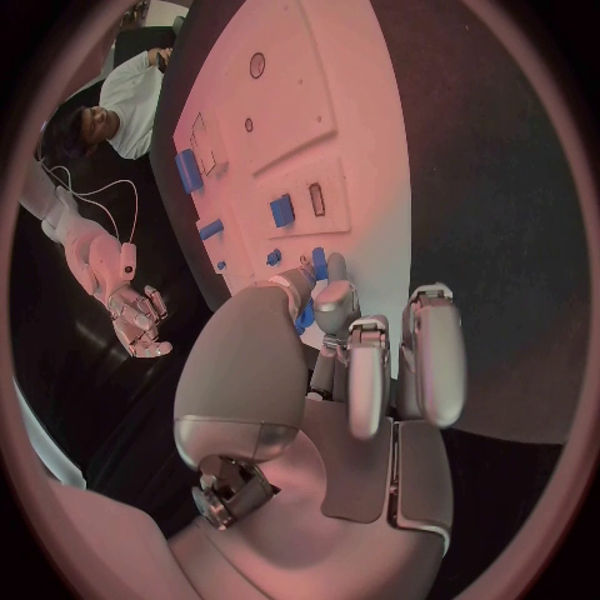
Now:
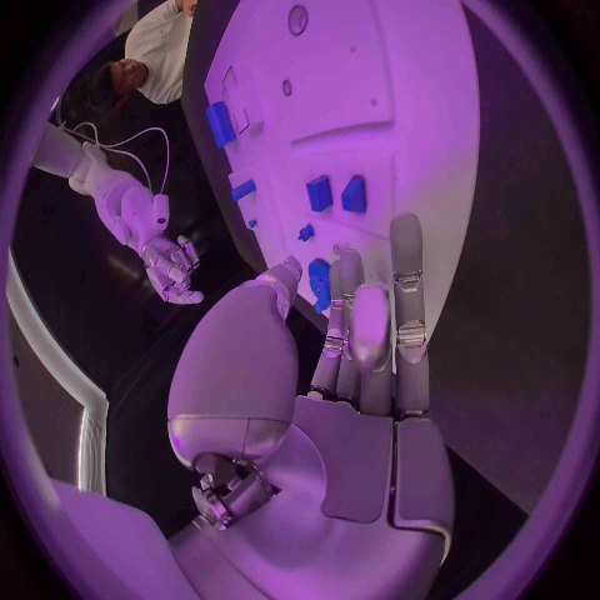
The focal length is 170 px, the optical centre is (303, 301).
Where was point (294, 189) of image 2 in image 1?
[259, 218]
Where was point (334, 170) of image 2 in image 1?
[293, 187]
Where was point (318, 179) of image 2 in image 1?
[280, 199]
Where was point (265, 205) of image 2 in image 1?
[232, 243]
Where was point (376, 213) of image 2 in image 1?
[333, 212]
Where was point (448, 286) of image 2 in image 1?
[408, 255]
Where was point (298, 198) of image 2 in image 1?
[263, 225]
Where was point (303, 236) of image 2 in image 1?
[270, 261]
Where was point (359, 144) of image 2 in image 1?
[311, 159]
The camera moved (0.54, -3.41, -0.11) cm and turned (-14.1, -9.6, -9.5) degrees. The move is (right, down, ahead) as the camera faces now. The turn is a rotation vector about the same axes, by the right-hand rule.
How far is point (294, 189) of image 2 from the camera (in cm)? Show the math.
Same point in image 1: (259, 218)
Lens distortion: too large to triangulate
Depth by eye ≈ 18.4 cm
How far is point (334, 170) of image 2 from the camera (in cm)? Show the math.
Same point in image 1: (293, 187)
Lens distortion: too large to triangulate
Depth by eye ≈ 12.4 cm
